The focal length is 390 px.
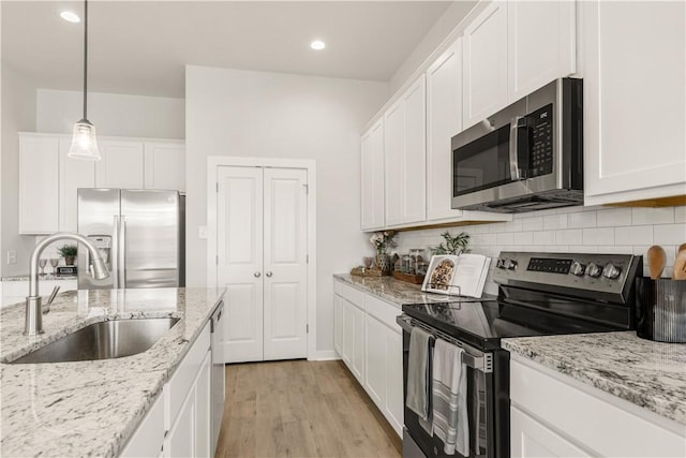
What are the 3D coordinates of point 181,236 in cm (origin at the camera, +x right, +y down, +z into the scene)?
(-170, 8, 417)

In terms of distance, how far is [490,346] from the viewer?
1.32 m

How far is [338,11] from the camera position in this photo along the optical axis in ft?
9.98

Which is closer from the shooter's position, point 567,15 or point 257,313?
point 567,15

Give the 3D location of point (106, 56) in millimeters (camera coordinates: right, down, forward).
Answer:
(-2245, -1639, 3746)

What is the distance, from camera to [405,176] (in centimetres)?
296

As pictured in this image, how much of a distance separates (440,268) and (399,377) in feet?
2.49

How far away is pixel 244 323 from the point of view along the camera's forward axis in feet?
13.0

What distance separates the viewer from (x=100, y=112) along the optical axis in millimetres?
4684

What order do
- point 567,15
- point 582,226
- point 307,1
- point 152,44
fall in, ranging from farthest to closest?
point 152,44 → point 307,1 → point 582,226 → point 567,15

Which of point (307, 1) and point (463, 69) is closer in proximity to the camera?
point (463, 69)

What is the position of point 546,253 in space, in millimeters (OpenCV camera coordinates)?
(972, 118, 1887)

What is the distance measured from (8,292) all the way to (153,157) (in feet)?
6.23

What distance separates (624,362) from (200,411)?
5.00ft

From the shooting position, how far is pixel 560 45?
4.78 ft

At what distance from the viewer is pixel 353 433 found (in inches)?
98.0

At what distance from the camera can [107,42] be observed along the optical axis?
11.4 ft

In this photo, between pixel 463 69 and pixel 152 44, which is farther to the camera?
pixel 152 44

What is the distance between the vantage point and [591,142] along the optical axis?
136 cm

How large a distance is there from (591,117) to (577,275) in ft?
2.15

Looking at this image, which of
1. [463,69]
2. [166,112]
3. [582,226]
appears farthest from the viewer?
[166,112]

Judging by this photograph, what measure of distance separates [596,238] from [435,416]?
1.00 meters

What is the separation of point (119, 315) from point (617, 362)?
1900mm
